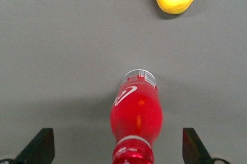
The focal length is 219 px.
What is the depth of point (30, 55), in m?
0.32
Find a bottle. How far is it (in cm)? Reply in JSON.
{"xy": [136, 130], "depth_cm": 16.4}
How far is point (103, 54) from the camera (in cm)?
31.6
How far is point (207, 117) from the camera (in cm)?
32.5
